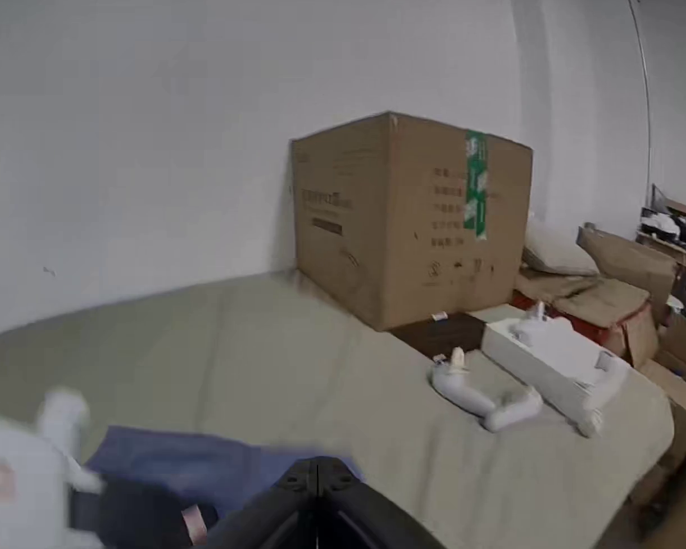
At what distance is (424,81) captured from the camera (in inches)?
50.76

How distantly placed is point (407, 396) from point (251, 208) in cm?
87.2

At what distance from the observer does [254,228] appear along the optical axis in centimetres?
114.0

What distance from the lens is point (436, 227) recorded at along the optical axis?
0.726 meters

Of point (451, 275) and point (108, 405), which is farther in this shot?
point (451, 275)

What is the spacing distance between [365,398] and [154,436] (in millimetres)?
344

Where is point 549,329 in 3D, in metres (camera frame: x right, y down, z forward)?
(0.451, 0.099, 0.599)

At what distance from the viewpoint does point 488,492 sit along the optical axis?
0.315 metres

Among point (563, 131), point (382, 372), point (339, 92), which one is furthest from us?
point (563, 131)

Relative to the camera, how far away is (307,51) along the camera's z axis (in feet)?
3.394

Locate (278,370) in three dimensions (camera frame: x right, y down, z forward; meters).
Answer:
(-0.120, 0.178, 0.570)

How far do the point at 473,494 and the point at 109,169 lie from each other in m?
1.235

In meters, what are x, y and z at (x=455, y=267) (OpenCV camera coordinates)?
(0.286, -0.023, 0.791)

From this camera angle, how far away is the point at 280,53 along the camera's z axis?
0.994m

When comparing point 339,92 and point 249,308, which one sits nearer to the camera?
point 249,308

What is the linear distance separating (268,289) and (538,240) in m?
0.958

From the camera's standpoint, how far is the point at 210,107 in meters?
0.948

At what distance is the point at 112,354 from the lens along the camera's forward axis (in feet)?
1.948

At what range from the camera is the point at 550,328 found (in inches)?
23.58

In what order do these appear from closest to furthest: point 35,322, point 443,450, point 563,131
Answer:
point 443,450 < point 35,322 < point 563,131

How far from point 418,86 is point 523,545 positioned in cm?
156.5

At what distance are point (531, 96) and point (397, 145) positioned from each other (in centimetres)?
158.3

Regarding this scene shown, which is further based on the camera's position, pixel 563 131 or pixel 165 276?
pixel 563 131
